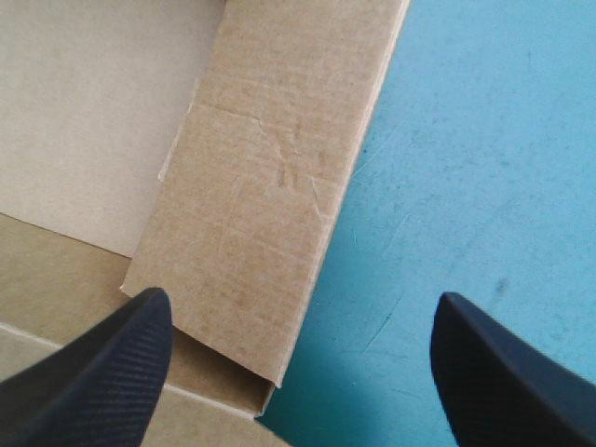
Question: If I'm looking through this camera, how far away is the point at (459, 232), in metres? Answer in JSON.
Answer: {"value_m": 0.286}

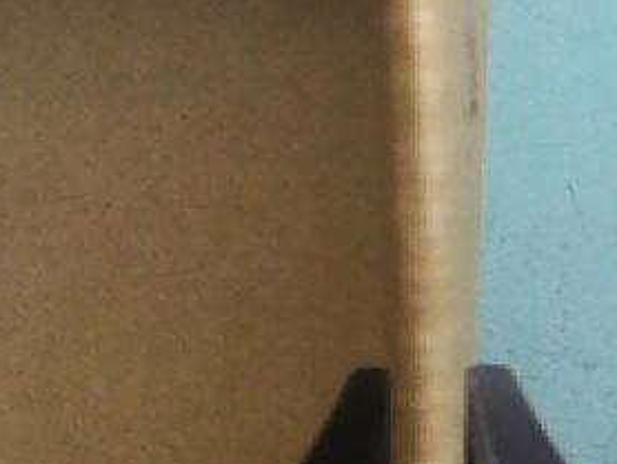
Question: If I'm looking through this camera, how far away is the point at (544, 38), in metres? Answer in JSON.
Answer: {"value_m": 0.442}

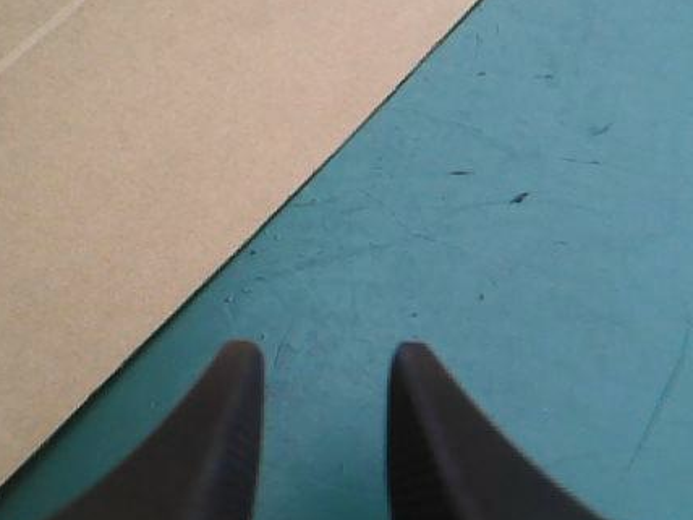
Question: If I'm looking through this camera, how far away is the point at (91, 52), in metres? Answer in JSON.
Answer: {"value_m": 0.242}

